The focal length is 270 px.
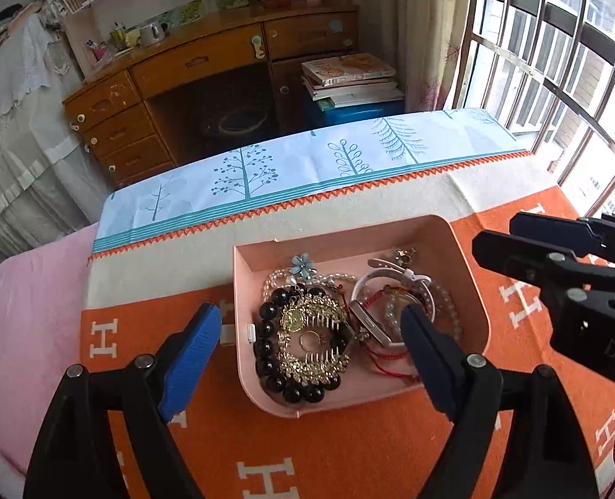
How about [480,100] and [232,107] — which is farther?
[232,107]

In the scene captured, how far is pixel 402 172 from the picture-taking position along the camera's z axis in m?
0.30

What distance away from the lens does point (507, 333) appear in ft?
0.62

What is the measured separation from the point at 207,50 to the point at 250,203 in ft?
2.56

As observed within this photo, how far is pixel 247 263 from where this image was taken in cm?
23.3

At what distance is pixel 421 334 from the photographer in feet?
0.30

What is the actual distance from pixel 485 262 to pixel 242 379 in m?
0.16

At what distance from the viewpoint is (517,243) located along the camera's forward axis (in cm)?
9.0

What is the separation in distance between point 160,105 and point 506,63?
4.134 feet

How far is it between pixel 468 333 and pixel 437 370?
13.9cm

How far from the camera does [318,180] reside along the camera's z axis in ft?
1.00

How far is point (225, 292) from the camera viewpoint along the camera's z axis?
245 mm

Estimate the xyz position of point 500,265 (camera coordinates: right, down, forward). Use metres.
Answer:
(0.087, 0.009, 0.100)

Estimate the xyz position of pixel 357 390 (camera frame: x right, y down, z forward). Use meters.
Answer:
(0.038, 0.111, 0.188)

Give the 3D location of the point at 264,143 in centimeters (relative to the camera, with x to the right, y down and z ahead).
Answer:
(-6.0, -14.5, 35.2)

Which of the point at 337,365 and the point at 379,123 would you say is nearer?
the point at 337,365

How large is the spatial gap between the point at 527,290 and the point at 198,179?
1.352 feet

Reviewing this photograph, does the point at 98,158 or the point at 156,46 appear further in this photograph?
the point at 98,158

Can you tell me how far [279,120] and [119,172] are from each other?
2.524 ft

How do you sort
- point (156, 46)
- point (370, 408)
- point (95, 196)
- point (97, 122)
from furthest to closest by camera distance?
point (95, 196) > point (97, 122) > point (156, 46) > point (370, 408)

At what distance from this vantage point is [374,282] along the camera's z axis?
0.23 meters

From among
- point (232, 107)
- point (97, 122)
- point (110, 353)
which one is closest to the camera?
point (110, 353)

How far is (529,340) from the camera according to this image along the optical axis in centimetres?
18.1
